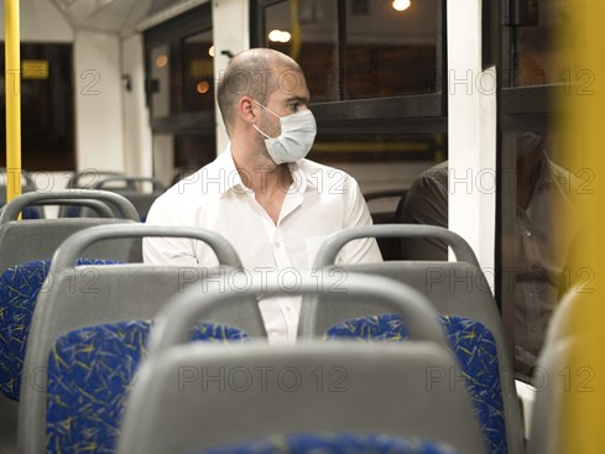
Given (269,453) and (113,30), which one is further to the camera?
(113,30)

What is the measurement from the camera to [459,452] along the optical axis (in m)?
1.28

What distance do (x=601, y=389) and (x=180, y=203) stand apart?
1.95 m

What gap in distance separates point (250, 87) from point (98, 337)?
4.06ft

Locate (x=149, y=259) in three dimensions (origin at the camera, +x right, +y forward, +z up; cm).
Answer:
(-42, 289, -9)

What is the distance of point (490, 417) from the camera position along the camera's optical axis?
7.32 ft

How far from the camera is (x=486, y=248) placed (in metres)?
2.97

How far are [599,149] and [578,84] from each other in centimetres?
9

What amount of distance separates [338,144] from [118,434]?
8.54ft

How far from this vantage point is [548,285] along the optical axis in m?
2.87

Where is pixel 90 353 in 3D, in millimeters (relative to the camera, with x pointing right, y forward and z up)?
(-410, 2060, -245)

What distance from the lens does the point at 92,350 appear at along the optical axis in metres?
2.06

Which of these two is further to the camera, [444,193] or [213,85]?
[213,85]

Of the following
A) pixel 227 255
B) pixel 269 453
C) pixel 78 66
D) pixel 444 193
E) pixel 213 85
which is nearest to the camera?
pixel 269 453

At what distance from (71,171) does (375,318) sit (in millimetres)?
4824

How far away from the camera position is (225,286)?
4.73 feet

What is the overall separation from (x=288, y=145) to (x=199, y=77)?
2.82 m

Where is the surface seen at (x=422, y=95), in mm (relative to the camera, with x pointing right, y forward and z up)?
(365, 3231, 399)

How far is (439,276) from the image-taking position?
220 cm

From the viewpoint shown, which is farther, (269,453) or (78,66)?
(78,66)

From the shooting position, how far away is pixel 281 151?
9.94 ft

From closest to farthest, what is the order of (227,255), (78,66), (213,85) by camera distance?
1. (227,255)
2. (213,85)
3. (78,66)

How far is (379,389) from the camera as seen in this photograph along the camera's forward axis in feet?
4.09
